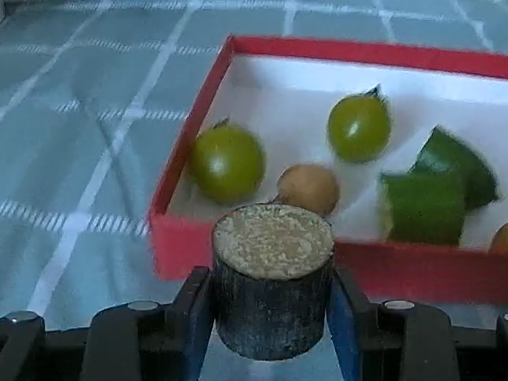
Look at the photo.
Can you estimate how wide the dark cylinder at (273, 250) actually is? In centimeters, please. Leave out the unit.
3.0

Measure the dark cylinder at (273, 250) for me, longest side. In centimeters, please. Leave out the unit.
4.3

